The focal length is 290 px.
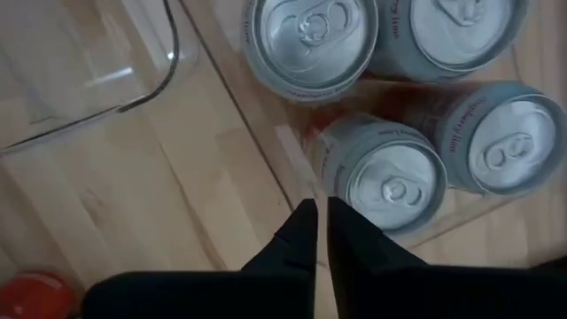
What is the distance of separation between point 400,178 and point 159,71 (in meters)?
0.207

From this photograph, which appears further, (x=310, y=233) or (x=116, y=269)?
(x=116, y=269)

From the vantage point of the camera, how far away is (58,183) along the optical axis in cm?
25.9

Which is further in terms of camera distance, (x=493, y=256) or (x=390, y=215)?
(x=493, y=256)

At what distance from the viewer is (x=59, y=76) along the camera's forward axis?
23.4cm

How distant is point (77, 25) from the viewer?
0.225 meters

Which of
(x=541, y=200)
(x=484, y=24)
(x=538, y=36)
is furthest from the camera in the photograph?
(x=541, y=200)

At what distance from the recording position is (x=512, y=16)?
13.4 centimetres

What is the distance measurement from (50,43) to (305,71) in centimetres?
22.4

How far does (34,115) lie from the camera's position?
24.1 centimetres

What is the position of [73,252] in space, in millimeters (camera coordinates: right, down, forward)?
(-208, 89, 278)

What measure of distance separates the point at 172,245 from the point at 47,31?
0.210m

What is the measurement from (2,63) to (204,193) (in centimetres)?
19.0

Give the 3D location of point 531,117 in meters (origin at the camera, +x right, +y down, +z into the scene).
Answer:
(0.123, -0.022, 0.143)

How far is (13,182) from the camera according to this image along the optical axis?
25.5cm

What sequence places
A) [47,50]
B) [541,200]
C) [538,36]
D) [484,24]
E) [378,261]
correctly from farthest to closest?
1. [541,200]
2. [538,36]
3. [47,50]
4. [484,24]
5. [378,261]

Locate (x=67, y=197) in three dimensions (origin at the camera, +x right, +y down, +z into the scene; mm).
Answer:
(-201, 34, 263)

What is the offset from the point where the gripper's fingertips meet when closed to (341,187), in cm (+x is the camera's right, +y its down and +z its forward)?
(1.8, -0.5, 3.8)

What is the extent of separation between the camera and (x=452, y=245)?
31.2 cm

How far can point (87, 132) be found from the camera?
249 millimetres

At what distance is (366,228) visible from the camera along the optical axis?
0.256ft

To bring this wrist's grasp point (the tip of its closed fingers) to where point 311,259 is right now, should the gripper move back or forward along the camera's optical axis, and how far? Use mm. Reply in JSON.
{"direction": "back", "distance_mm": 47}

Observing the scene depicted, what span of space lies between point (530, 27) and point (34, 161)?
1.499 feet

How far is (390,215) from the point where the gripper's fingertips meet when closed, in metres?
0.059

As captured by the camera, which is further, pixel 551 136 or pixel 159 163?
pixel 159 163

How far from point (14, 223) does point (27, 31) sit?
0.567 ft

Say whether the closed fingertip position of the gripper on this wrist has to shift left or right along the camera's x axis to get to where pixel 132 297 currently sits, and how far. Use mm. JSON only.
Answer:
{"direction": "left", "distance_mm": 29}
